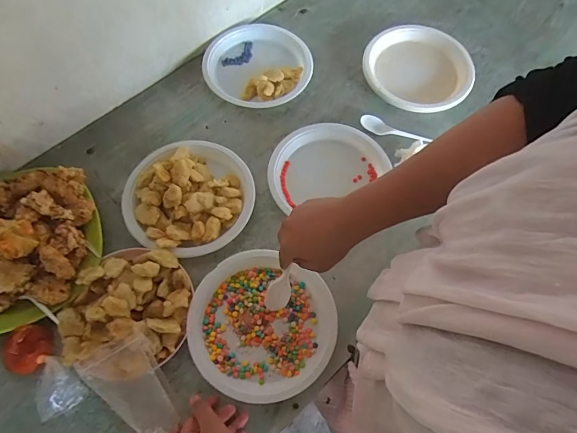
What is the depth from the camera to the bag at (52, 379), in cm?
51.8
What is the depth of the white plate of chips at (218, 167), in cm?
62.6
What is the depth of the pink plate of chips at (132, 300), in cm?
54.2
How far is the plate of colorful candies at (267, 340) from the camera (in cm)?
55.6
